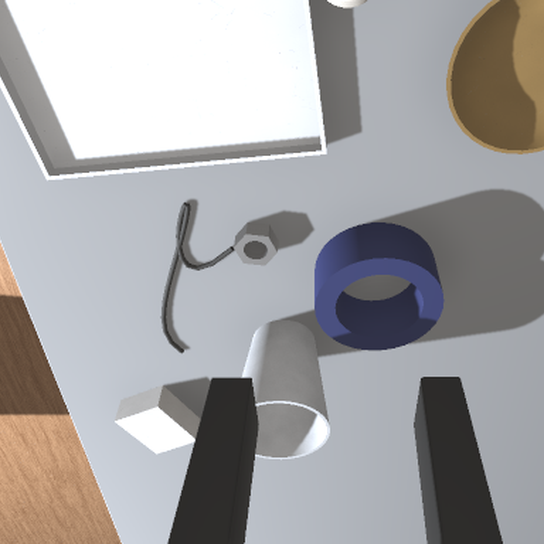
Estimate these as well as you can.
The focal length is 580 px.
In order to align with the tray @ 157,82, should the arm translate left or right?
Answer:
left
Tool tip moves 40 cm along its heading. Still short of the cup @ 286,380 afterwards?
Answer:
no
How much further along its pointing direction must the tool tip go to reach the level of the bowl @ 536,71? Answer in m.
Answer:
0.325 m
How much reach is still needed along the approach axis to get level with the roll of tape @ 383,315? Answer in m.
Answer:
0.304 m
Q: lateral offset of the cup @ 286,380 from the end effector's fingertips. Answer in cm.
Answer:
left: 4.9 cm
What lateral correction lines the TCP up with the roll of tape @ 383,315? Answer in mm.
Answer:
right: 38 mm
